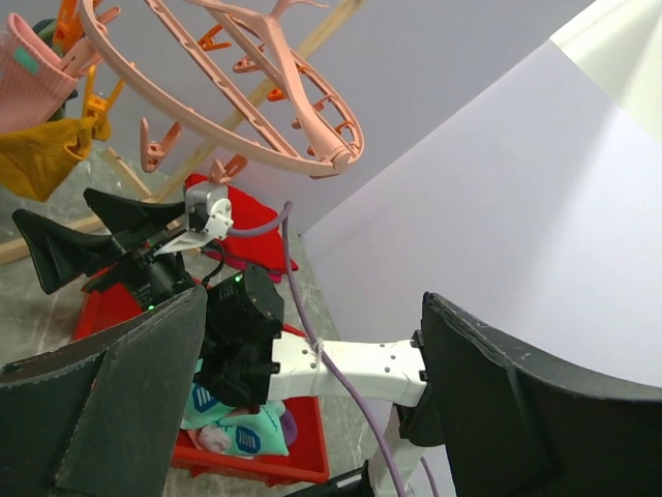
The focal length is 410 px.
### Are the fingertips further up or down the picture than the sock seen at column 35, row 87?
down

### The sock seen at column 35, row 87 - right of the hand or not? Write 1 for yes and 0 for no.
0

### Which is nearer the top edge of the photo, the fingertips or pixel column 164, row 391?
the fingertips

